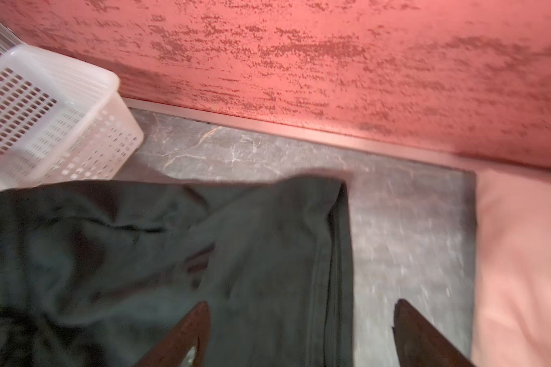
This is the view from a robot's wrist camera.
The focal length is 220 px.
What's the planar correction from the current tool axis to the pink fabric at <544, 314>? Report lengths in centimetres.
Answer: right by 21.0, down by 8.4
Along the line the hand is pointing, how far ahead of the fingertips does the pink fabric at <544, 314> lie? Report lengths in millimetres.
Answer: 57
